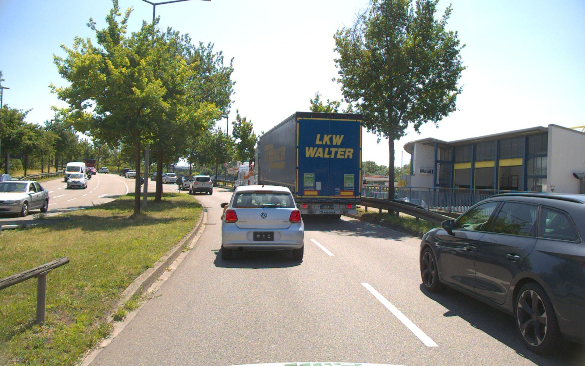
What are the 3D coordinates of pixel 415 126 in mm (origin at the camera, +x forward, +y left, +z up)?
(20288, -4875, 2121)

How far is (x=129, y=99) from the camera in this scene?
1708 cm

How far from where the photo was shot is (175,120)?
60.8 feet

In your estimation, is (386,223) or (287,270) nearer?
(287,270)

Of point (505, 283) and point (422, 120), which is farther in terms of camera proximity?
point (422, 120)

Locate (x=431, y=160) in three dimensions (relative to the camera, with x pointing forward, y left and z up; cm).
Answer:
(4548, -1242, 173)

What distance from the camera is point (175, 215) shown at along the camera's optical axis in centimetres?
1933

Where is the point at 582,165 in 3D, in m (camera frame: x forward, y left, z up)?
(32.44, -18.79, 0.94)

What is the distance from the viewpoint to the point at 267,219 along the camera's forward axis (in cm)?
945

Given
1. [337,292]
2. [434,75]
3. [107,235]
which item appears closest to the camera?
[337,292]

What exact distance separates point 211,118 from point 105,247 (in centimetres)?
1035

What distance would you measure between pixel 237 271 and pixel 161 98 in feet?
33.5

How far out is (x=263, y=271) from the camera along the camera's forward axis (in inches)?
339

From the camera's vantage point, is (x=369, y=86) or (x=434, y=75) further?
(x=369, y=86)

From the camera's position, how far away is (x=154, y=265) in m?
8.10

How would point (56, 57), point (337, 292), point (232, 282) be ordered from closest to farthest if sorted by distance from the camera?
point (337, 292) → point (232, 282) → point (56, 57)

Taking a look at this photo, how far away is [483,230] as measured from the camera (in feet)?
19.7

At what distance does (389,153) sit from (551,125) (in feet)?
57.1

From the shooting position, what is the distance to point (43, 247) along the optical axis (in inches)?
411

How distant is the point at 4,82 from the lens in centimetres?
3859

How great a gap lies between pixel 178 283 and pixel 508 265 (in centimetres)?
467

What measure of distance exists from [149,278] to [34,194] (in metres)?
16.7

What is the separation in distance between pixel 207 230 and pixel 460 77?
37.5ft
